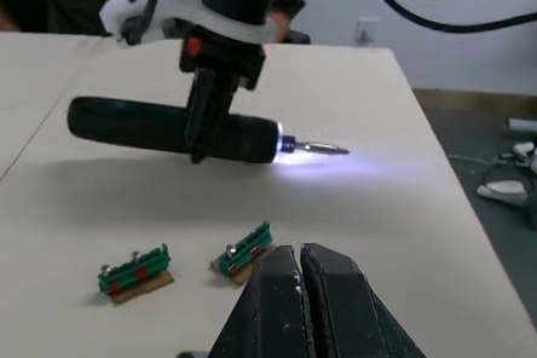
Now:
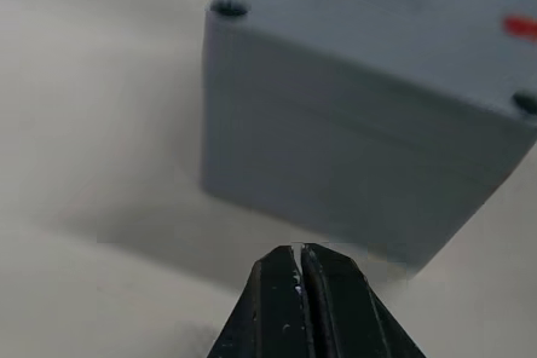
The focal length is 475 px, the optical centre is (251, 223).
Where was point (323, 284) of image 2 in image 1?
on the gripper
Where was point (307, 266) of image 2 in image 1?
on the gripper
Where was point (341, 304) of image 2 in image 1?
on the gripper
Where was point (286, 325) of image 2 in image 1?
on the gripper
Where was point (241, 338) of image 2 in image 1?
on the gripper
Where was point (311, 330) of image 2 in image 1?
on the gripper
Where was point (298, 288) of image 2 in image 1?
on the gripper
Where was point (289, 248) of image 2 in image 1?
on the gripper
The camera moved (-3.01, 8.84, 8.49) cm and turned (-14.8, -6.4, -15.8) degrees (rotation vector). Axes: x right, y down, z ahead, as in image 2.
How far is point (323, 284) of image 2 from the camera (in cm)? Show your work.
In image 1: it moves with the camera, so can't triangulate
Depth ≈ 7.4 cm
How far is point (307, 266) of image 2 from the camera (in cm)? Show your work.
In image 1: it moves with the camera, so can't triangulate
Depth ≈ 8.2 cm
